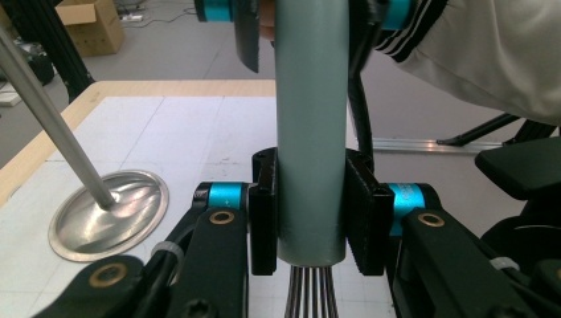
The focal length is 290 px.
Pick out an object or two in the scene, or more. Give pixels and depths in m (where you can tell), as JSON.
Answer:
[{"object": "wires", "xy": [311, 294]}, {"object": "handle", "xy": [311, 133], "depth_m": 0.084}]

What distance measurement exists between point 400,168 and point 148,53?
1.906 m

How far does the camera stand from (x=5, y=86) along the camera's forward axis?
5.955 feet

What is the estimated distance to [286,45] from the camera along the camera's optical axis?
0.082 m

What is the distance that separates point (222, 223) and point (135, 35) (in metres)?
2.797

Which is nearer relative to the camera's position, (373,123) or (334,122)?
(334,122)

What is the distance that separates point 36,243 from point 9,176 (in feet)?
0.571

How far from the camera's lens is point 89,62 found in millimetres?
2048

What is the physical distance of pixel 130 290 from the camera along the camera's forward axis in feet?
0.165

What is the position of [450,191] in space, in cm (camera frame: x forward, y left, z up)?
(119.6, -71.1, -13.6)

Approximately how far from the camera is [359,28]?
82 mm

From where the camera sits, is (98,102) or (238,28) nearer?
(238,28)

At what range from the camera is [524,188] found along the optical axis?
0.363 m

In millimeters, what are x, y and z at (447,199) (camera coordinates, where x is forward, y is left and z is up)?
(1168, -684, -165)

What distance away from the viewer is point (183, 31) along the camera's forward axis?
7.945ft

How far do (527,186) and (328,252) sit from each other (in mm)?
406

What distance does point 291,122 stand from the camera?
3.38 inches

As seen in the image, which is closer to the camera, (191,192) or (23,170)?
(191,192)
